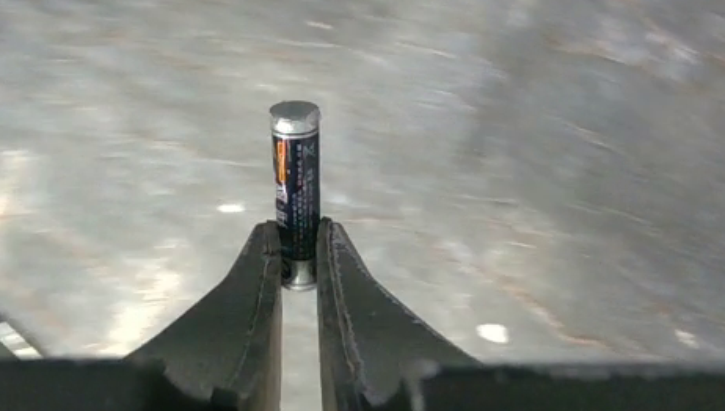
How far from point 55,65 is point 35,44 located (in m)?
0.01

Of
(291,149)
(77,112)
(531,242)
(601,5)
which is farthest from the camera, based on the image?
(77,112)

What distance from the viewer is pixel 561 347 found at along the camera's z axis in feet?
0.72

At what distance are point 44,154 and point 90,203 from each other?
0.03 metres

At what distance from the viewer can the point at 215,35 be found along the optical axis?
0.725ft

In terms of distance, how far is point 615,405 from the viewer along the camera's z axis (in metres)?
0.03

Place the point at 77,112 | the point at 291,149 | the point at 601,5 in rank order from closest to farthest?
the point at 291,149, the point at 601,5, the point at 77,112

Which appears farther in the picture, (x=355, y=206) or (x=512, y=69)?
(x=355, y=206)

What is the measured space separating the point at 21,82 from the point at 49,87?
14 mm

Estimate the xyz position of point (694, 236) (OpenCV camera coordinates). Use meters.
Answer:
(0.092, 0.008, 0.197)

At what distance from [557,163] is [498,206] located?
2.2 cm

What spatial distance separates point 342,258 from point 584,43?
4.28 inches

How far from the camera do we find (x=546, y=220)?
0.682 feet

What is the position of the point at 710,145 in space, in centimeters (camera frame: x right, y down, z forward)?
(9.2, -1.7, 18.8)

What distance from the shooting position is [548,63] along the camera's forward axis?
193 millimetres

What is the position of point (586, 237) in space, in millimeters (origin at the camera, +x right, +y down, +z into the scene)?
(65, 9, 206)

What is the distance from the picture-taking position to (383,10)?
0.20 m

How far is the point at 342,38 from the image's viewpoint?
20.8 cm

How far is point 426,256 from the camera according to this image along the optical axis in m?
0.22

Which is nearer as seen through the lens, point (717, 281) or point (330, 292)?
point (330, 292)

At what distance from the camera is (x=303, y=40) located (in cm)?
21.2

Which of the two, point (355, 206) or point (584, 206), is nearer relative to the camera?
point (584, 206)

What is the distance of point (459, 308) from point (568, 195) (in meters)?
0.05
